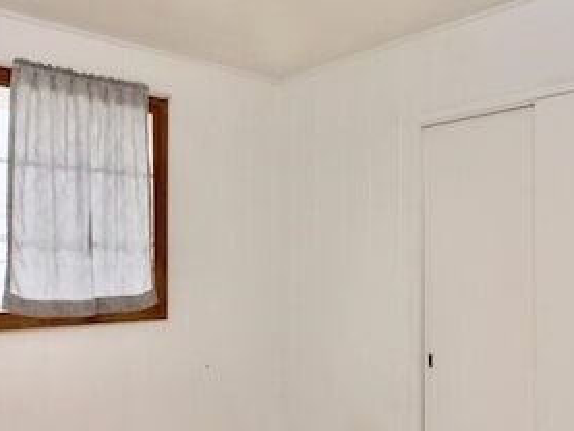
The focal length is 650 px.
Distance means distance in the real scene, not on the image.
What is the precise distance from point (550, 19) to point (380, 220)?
47.9 inches

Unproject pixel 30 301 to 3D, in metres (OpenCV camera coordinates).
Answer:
(-1.16, 0.40, 2.90)

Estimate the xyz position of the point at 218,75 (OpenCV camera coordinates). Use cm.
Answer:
(-39, -78, 382)

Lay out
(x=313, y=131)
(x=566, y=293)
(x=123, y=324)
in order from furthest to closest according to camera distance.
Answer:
(x=313, y=131) → (x=123, y=324) → (x=566, y=293)

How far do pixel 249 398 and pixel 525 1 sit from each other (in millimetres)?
2519

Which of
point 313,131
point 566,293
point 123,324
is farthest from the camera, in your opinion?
point 313,131

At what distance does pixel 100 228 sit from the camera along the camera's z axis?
316 centimetres

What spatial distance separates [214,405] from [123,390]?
60 centimetres

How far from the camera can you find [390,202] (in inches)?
135

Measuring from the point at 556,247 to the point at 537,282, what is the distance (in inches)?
6.6

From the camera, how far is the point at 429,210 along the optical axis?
128 inches

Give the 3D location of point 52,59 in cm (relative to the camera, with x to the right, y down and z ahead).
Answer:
(-110, -72, 315)

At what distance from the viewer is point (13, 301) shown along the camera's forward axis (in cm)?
286

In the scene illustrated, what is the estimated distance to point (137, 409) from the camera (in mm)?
3273

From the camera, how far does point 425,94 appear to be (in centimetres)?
330

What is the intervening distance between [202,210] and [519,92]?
1.75 meters

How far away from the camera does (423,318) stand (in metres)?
3.23

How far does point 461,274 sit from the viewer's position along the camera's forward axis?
3.08 metres

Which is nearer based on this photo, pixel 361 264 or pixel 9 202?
pixel 9 202

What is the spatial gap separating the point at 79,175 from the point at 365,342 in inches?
67.2

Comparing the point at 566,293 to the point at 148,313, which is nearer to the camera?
the point at 566,293

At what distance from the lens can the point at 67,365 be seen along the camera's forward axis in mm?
3041

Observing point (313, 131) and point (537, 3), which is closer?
point (537, 3)
